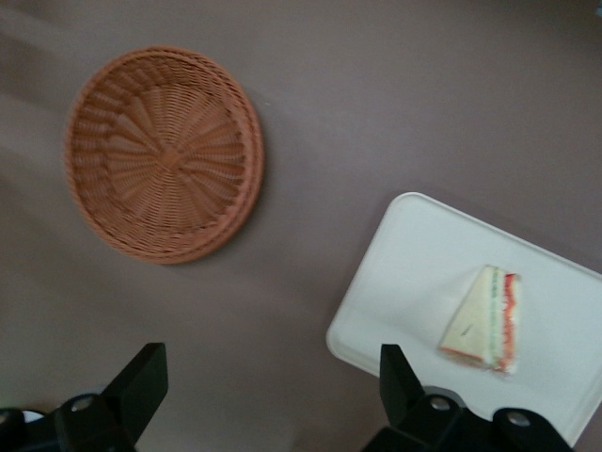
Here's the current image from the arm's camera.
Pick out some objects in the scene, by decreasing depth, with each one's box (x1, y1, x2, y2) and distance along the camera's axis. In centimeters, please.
brown wicker basket: [65, 47, 263, 264], 54.1 cm
white tray: [327, 193, 602, 444], 51.5 cm
wrapped sandwich: [439, 266, 521, 374], 51.4 cm

